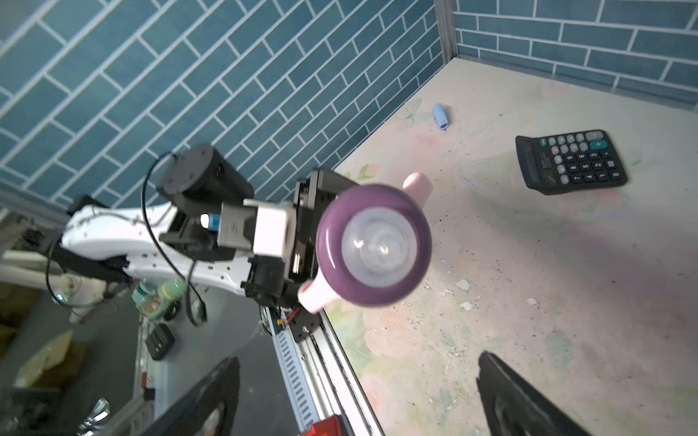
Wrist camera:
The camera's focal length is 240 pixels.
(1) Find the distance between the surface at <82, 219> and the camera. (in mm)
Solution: roughly 382 mm
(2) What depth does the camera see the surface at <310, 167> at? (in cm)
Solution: roughly 75.7 cm
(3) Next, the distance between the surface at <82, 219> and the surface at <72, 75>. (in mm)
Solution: roughly 250 mm
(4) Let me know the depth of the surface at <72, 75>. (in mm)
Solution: roughly 429 mm
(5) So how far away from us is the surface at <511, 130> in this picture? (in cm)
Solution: roughly 53.8 cm
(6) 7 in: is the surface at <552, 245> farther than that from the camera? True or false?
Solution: true
